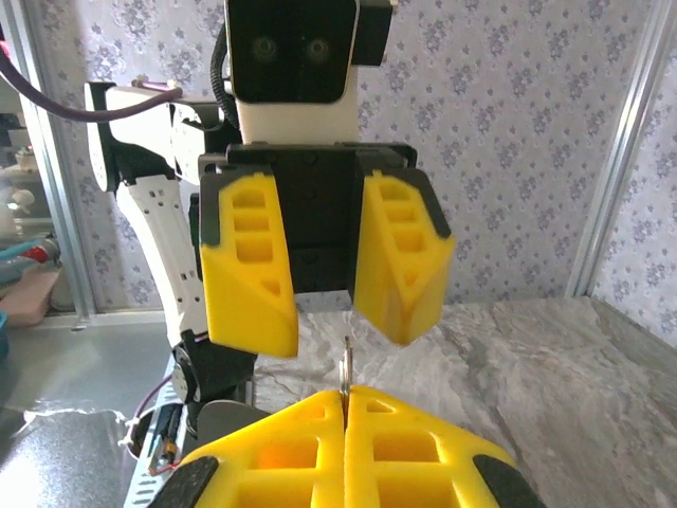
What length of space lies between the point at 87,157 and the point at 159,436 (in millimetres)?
456

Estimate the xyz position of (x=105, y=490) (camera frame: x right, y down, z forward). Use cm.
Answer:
(-25.4, 25.6, 44.3)

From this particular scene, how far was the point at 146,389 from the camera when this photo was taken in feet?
1.902

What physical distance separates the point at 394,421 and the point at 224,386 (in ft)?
1.358

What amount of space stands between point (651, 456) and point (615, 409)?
0.079 m

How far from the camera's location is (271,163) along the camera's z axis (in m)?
0.164

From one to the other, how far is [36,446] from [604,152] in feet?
3.441

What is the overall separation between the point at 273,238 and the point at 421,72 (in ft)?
2.199

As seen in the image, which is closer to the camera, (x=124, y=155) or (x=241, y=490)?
(x=241, y=490)

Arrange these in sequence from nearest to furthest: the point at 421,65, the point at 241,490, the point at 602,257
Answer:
the point at 241,490, the point at 421,65, the point at 602,257

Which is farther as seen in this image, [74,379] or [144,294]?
[144,294]

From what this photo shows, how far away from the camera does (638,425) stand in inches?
21.74

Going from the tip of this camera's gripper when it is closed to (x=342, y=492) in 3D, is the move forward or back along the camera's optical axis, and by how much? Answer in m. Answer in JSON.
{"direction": "back", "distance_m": 0.037}

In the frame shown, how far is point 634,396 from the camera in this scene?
0.606 metres

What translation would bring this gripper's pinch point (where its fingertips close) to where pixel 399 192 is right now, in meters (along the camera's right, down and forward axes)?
(0.021, -0.059, 0.061)

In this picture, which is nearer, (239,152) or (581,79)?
(239,152)

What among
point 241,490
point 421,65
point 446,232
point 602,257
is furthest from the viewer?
point 602,257

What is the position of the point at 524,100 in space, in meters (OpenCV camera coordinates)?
(0.338, -0.283, 0.752)

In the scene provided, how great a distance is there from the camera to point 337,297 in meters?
0.846

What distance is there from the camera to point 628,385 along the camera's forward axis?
62.5 cm

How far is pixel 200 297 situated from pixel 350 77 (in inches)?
14.13

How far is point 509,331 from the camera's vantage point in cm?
75.0

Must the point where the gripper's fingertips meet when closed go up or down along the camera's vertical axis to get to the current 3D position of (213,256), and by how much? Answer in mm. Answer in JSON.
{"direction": "up", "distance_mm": 35}

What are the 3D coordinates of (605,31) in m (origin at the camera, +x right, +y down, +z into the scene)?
(0.473, -0.398, 0.729)

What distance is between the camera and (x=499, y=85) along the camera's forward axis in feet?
2.407

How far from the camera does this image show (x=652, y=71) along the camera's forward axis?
74.5 centimetres

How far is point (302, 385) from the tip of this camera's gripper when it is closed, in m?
0.534
